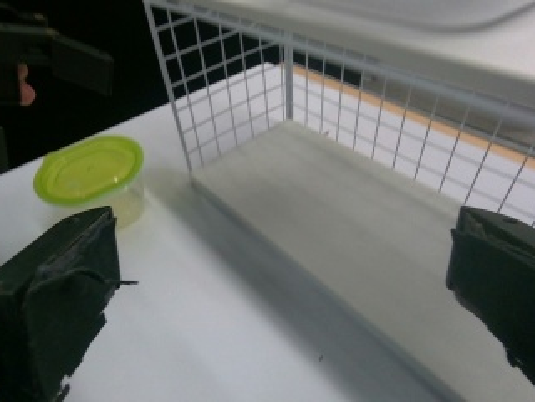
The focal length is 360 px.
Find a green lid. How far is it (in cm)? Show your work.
Position in the image: (89, 170)
Edges: (35, 189), (142, 150)
Size in the image = √((142 − 35)² + (189 − 150)²) = 114 px
True size ≈ 10.2 cm
Distance = focal length × true size ÷ size in the image = 360 × 10.2 ÷ 114 = 32.2 cm
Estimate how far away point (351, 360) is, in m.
0.253
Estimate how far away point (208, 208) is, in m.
0.378
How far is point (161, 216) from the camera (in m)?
0.377
